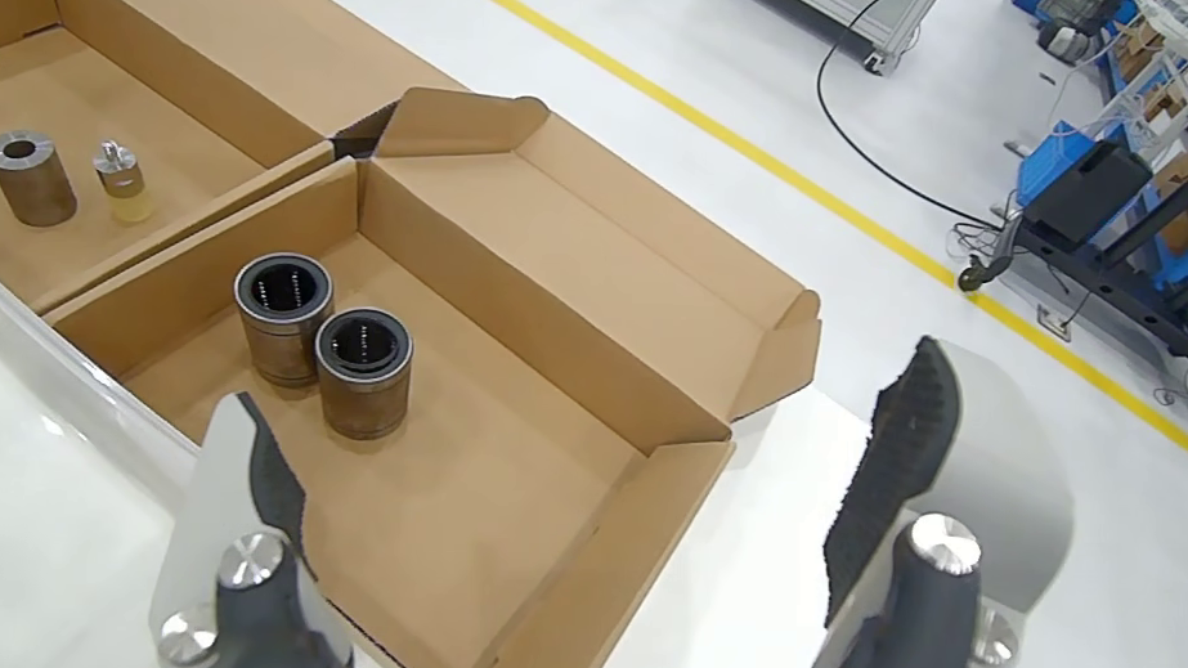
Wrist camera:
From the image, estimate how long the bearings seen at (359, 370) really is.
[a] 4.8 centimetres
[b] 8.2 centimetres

b

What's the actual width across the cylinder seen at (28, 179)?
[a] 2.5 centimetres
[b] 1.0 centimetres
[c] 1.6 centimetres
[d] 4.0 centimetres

d

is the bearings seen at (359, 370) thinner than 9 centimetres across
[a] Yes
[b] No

a

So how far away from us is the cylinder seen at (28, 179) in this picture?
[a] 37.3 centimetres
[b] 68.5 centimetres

a

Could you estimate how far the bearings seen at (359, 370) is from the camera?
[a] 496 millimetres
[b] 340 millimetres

b

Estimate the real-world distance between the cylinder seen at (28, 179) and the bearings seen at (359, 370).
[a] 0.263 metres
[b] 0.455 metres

a

